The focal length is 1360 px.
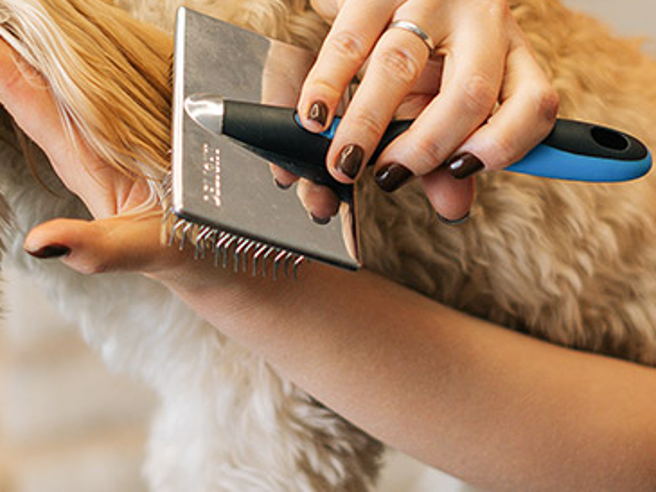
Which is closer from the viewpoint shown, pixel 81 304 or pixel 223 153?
pixel 223 153

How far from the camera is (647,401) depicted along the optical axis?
2.23 ft

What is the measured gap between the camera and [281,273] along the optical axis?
607mm

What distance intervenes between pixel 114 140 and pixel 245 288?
93mm

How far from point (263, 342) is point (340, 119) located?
132 mm

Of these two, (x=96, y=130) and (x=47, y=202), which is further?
(x=47, y=202)

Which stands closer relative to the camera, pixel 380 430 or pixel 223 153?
pixel 223 153

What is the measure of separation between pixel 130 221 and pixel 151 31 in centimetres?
9

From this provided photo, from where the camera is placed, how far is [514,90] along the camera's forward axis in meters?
0.55

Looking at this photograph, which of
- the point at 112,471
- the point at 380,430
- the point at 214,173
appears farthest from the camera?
the point at 112,471

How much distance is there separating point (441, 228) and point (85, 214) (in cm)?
18

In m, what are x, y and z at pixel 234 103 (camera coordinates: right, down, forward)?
(-0.04, -0.05, 0.52)

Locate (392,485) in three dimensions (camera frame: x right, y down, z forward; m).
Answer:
(0.07, 0.27, 1.57)

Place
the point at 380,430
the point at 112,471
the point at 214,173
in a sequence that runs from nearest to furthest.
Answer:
the point at 214,173 < the point at 380,430 < the point at 112,471

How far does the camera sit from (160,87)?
57cm

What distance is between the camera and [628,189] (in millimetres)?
701

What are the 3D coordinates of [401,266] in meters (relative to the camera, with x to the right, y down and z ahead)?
(0.04, 0.01, 0.70)

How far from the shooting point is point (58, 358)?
1396 mm

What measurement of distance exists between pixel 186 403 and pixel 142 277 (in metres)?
0.07

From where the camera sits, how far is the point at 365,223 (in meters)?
0.66

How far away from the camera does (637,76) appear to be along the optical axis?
749mm

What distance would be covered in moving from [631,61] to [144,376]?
32cm

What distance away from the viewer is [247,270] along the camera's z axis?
597 millimetres
